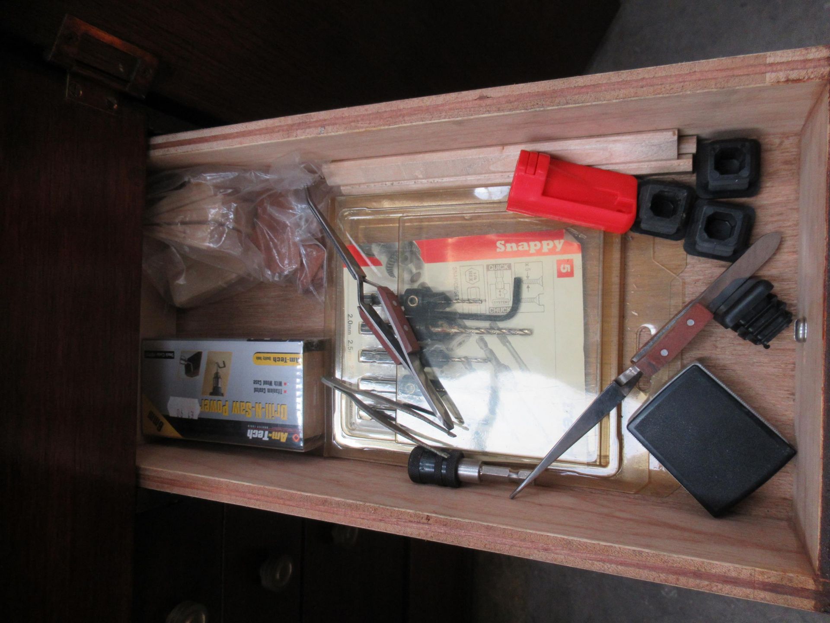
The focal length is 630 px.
What's the camera depth reading for the clear plastic bag?
A. 0.929 meters B. 3.791 meters C. 0.460 meters D. 1.877 meters
C
How far from the red plastic tool at (572, 193) is the cardboard box at (234, 391)?
A. 0.107 meters B. 0.067 meters C. 0.170 meters D. 0.272 meters
D
Length of the straight line joining the clear plastic blister at (492, 342) and the clear plastic bag at (233, 231)?
A. 0.298 meters B. 0.094 meters C. 0.203 meters D. 0.138 meters
C
What is the depth value of the spot at pixel (212, 56)?
A. 0.416 meters B. 0.215 meters C. 0.111 meters
A
The cardboard box — depth?
A. 0.123 meters B. 0.888 meters C. 0.460 meters D. 0.238 meters
C
Estimate how far from the lens the clear plastic blister is.
A. 0.192 meters B. 0.421 meters C. 0.087 meters D. 0.926 meters
B
The red plastic tool — depth?
A. 0.365 meters B. 0.119 meters C. 0.639 meters D. 0.209 meters
A
what is distance of the spot at pixel (526, 160) to the camera
A. 0.252 meters B. 0.363 meters
B
